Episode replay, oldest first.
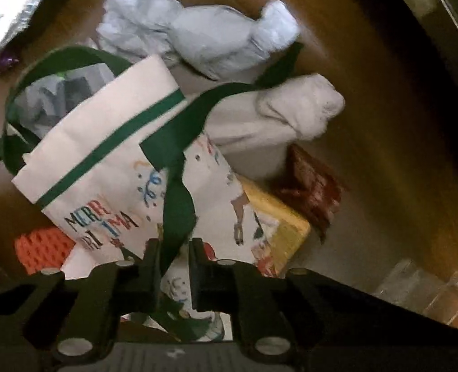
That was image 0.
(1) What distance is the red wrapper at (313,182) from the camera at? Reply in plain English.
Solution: 234mm.
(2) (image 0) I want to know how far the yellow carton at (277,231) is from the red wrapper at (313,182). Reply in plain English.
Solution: About 48mm apart.
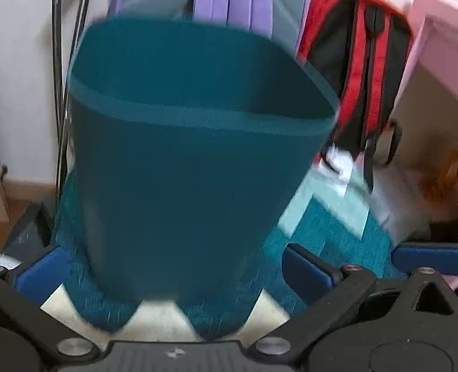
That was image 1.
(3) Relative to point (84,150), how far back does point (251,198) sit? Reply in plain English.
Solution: Point (251,198) sits 54mm further back.
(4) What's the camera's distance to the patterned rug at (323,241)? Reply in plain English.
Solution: The depth is 577mm.
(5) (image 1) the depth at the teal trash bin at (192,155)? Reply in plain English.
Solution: I'd say 230mm.
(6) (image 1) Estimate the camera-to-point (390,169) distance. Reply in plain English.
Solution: Maybe 954mm.
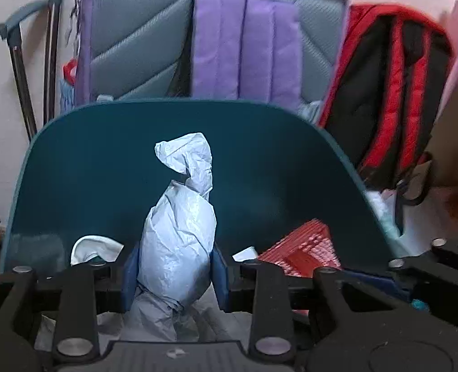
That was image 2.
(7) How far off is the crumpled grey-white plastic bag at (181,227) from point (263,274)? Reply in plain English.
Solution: Looks like 47mm.
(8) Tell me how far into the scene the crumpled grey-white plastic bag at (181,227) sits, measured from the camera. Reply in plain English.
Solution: Estimated at 135mm.
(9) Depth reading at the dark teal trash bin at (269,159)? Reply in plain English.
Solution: I'd say 313mm.
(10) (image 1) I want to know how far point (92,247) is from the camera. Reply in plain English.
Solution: About 337mm.
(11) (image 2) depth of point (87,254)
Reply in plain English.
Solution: Its depth is about 301mm.
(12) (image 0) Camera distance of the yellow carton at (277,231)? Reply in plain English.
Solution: 212mm from the camera.
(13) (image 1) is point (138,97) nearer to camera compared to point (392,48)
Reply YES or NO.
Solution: YES
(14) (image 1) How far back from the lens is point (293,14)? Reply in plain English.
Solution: About 489mm from the camera.
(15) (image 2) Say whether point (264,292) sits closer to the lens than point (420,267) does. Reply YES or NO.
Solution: YES
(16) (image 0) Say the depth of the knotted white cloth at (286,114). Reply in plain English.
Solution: About 210mm from the camera.
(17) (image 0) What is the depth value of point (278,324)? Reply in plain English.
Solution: Roughly 69mm from the viewpoint.
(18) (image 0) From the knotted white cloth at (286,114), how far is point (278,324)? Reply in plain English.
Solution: Best guess: 162mm.
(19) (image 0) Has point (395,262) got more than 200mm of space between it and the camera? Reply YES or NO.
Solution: YES
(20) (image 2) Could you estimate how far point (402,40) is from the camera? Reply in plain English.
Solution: That's 484mm.
